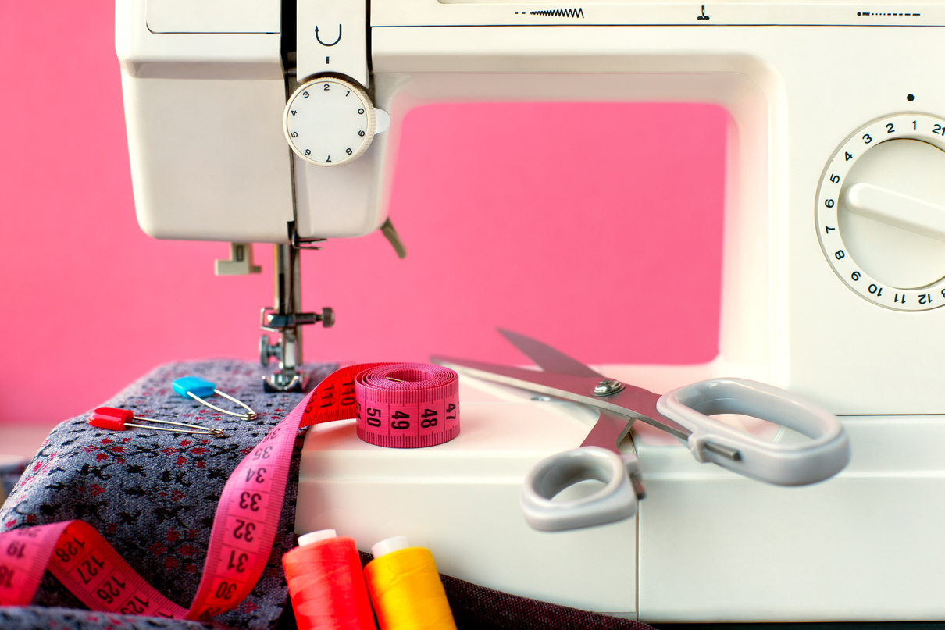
I'm curious how wide the rolled measuring tape at x=408, y=405 is. In centimeters, please. Answer: 4 centimeters
How long is the scissors? In centimeters, please. Answer: 14 centimeters
Compute the real length of the red headed pin at x=126, y=414. In centimeters, please. Answer: 5 centimeters
Quick one: is the numbered dial on machine at x=332, y=122 under 1 centimeter wide? Answer: No
